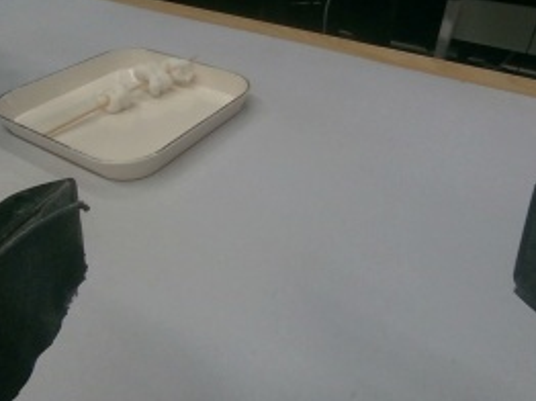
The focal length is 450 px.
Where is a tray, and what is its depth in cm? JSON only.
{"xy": [121, 144], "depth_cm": 30.6}
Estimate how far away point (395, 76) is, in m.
0.408
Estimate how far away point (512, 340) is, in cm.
18.8
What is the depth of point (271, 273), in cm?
21.7
